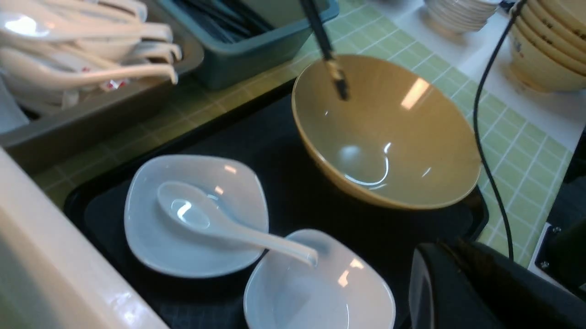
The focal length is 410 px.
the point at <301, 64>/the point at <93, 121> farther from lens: the point at <301, 64>
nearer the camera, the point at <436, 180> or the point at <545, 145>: the point at <436, 180>
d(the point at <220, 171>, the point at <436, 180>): 23.5 cm
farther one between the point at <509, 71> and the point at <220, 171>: the point at <509, 71>
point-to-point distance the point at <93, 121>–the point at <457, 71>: 60.1 cm
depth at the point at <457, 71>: 72.6 cm
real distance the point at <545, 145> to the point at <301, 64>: 40.8 cm
